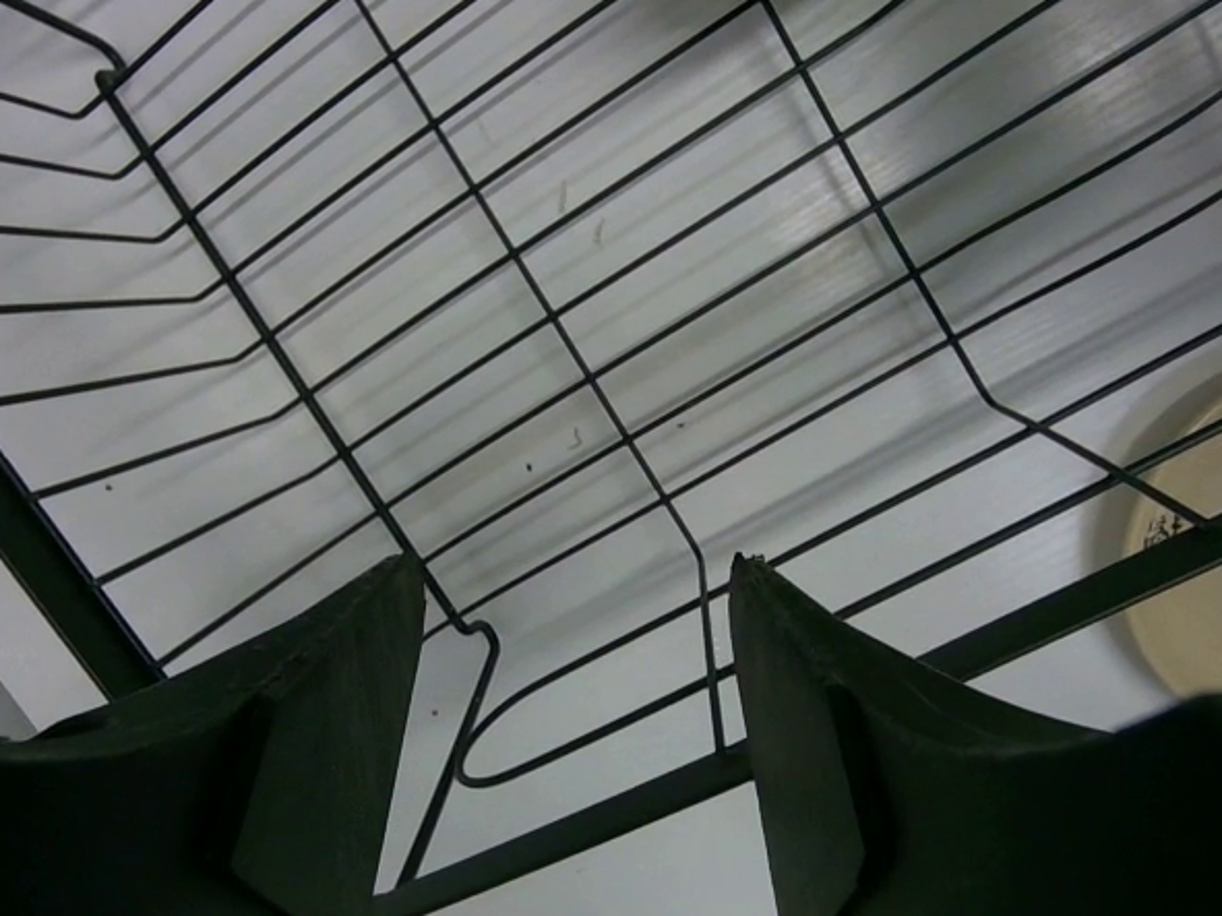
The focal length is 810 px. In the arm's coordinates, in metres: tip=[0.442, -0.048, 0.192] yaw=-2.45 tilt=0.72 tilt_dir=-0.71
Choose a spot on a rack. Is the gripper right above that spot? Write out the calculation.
Rack: pixel (139, 214)
Spot straight below the gripper: (656, 448)
Offset right in the image: about -0.209 m
Offset up in the image: about 0.095 m
Image right, in the arm's axes = (cos(yaw), sin(yaw)) = (cos(-2.45), sin(-2.45)) = (-0.770, -0.638)
Image up, in the arm's axes = (-sin(yaw), cos(yaw)) = (0.638, -0.770)
Move = offset right * image right + offset up * image up = -0.209 * (-0.770, -0.638) + 0.095 * (0.638, -0.770) = (0.222, 0.060) m
New position = tip + move = (0.442, -0.048) + (0.222, 0.060) = (0.664, 0.012) m
Distance to move = sqrt(0.222^2 + 0.060^2) = 0.230 m
Lined up (within 0.02 m)? 0.230 >= 0.02, so no
